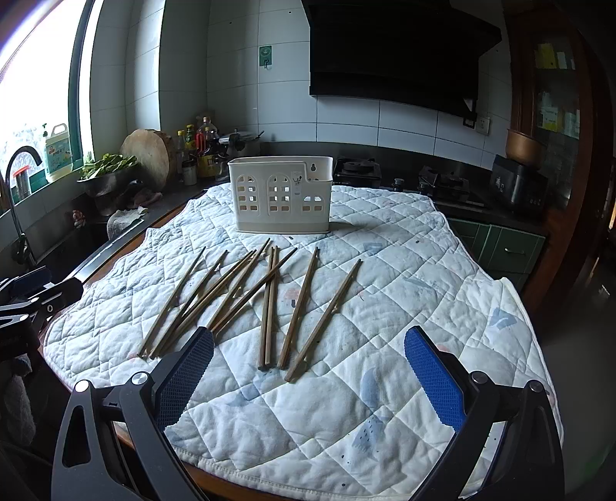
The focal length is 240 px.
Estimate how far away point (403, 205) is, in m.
0.62
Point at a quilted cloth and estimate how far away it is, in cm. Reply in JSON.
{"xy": [356, 428], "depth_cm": 16.7}
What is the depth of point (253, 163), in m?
0.39
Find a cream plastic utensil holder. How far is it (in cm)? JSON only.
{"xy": [283, 195], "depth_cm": 42.0}
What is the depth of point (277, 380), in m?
0.21
